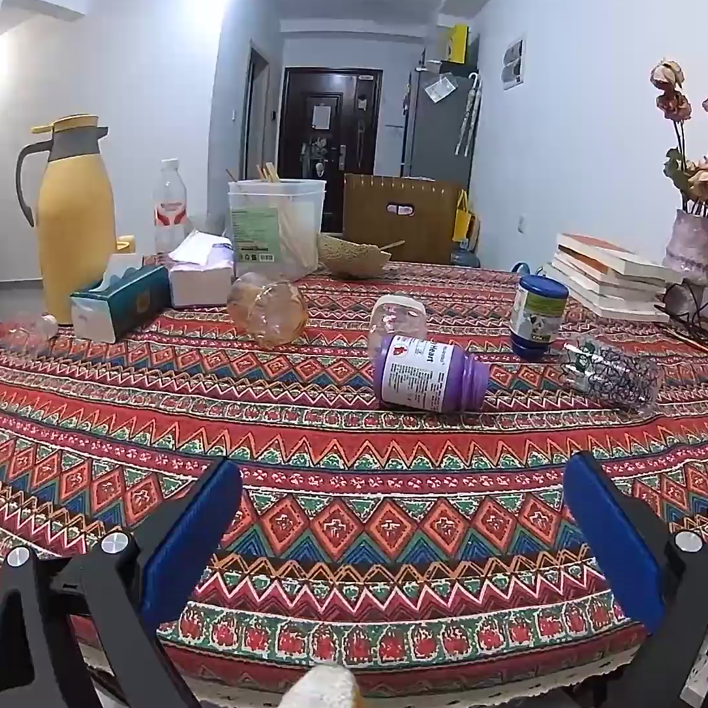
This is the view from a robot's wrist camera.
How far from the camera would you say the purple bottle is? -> I'd estimate 341 mm.
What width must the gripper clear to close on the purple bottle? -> That'd be about 59 mm.
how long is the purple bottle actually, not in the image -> I'd say 100 mm.
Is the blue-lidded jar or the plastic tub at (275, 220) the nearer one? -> The blue-lidded jar is closest.
